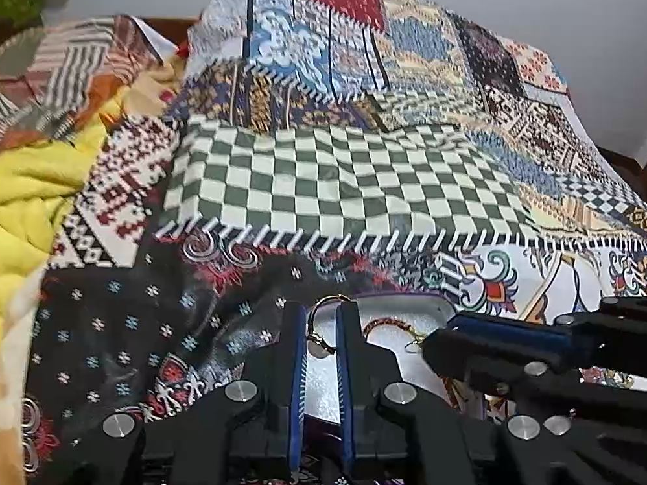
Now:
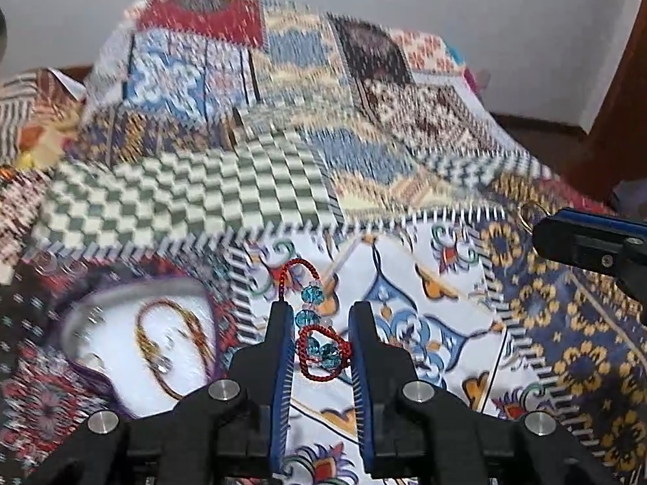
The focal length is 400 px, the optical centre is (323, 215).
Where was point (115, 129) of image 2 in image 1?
[239, 88]
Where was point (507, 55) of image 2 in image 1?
[581, 79]
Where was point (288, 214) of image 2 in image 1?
[497, 222]
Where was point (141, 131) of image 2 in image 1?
[267, 97]
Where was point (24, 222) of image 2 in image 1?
[144, 182]
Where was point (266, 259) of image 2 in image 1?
[481, 270]
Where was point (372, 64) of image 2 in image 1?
[490, 69]
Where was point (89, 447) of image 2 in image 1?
on the gripper
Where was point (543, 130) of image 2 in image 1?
hidden
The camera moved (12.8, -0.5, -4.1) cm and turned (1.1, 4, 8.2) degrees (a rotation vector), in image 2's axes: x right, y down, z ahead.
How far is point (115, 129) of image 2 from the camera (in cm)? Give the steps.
In image 1: (239, 88)
Lens distortion: too large to triangulate
Depth ≈ 45.8 cm
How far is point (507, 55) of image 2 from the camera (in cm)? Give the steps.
In image 1: (581, 79)
Lens distortion: too large to triangulate
Depth ≈ 166.5 cm
